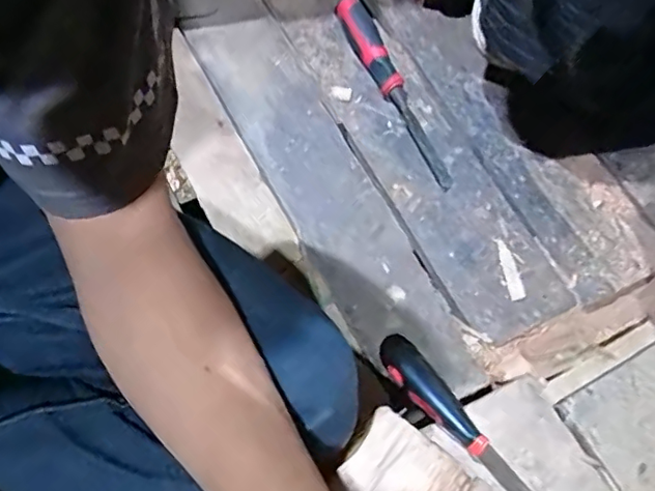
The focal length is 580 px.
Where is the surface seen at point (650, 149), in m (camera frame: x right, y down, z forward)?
(0.329, -0.095, 0.645)

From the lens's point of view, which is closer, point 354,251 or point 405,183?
point 354,251

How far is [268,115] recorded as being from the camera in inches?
24.94

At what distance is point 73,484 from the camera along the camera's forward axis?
0.332 metres

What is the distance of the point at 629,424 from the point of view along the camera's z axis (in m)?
0.531

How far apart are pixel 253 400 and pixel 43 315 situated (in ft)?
0.617

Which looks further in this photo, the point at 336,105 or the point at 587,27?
the point at 336,105

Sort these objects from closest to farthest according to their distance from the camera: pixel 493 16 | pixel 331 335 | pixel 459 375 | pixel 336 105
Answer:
pixel 331 335 < pixel 459 375 < pixel 493 16 < pixel 336 105

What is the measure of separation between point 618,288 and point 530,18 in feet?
0.858

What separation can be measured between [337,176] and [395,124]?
0.330ft

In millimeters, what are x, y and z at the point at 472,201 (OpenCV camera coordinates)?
(146, -43, 620)

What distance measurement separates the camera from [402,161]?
2.101ft

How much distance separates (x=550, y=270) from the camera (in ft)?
1.944

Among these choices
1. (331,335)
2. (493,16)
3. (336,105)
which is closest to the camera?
(331,335)

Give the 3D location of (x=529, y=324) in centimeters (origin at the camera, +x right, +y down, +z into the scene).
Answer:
(18.9, 7.7, 56.5)

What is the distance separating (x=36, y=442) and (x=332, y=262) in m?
0.305

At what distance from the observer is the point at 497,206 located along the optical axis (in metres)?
0.620

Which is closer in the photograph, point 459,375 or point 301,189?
point 459,375

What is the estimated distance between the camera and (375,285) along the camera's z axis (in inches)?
21.81

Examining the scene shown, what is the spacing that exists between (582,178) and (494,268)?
0.148 meters

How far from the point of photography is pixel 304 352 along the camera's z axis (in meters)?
0.336

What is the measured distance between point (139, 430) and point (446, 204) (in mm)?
393

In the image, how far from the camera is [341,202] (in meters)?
0.586
